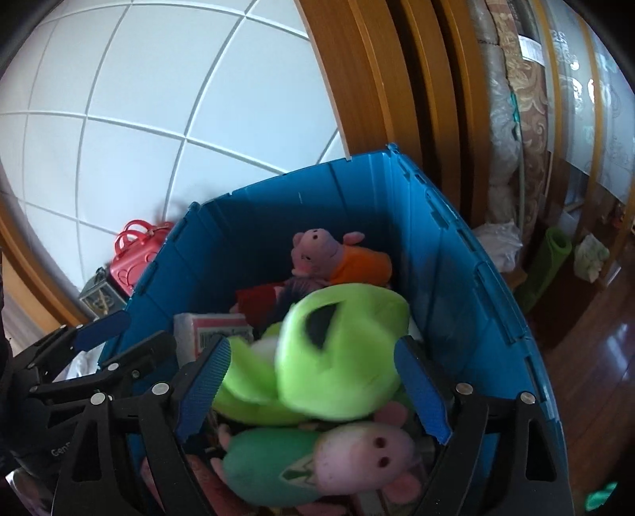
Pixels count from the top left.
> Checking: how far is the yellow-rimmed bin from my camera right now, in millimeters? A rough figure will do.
yellow-rimmed bin not visible
> checking depth order, the point at (460, 205) or the point at (251, 366) nearer the camera?
the point at (251, 366)
> Is a green shirt visible? Answer yes or no.
yes
